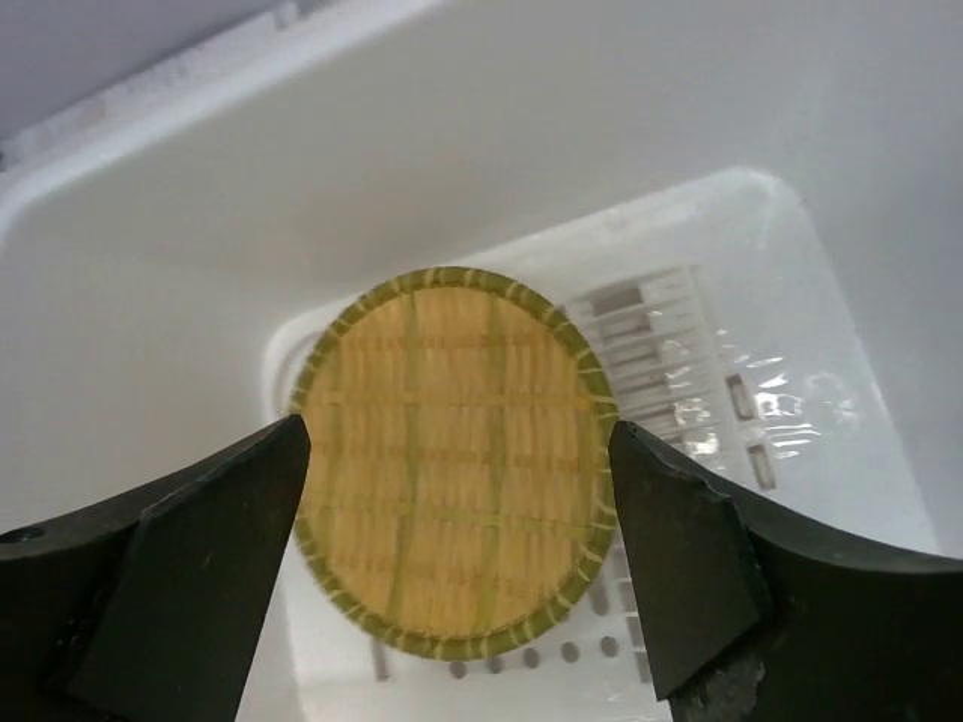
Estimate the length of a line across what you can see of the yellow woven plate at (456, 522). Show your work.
True size ≈ 17.6 cm
Edge pixels: (453, 268), (453, 659)
Size in pixels = 659 − 268 = 391 px
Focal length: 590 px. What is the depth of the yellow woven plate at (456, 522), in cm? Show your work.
Depth = focal length × true size ÷ size in pixels = 590 × 17.6 ÷ 391 = 26.6 cm
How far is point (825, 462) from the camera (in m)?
0.245
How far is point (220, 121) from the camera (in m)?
0.206
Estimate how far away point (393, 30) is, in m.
0.185
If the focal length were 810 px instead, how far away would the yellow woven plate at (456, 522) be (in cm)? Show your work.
Depth = focal length × true size ÷ size in pixels = 810 × 17.6 ÷ 391 = 36.5 cm
